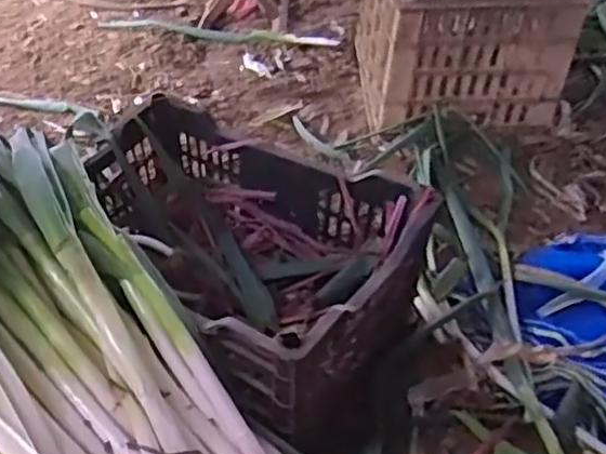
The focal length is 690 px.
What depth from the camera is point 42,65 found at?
1.683 metres

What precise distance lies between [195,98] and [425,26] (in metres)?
0.518

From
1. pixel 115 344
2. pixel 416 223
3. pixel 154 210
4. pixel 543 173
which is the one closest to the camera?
pixel 115 344

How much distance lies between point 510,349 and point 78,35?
1382mm

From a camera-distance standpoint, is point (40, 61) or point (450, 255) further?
point (40, 61)

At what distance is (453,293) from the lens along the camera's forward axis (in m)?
1.130

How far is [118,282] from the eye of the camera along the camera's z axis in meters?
0.781

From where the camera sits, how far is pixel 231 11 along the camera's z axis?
1.943 metres

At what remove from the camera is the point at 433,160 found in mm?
1348

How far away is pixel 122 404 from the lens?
71.1 cm

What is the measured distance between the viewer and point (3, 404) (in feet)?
2.032

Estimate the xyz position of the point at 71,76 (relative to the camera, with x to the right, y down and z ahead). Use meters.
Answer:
(-0.569, -0.374, 1.630)

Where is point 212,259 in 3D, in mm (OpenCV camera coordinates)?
(-136, 48, 1017)

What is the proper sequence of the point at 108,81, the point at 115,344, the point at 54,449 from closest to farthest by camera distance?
the point at 54,449 → the point at 115,344 → the point at 108,81

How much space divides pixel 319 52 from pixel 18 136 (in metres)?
0.958

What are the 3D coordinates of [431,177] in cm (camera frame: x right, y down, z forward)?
(21.8, -8.9, 132.3)

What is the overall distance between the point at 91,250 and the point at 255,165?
0.323 m

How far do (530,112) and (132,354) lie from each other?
3.338 ft

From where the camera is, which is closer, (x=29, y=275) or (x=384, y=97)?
(x=29, y=275)

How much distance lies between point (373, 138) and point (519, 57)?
29.2 centimetres

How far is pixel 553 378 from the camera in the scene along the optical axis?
101.2 centimetres

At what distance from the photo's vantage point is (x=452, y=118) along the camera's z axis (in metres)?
1.389

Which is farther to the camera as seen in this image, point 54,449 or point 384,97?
point 384,97
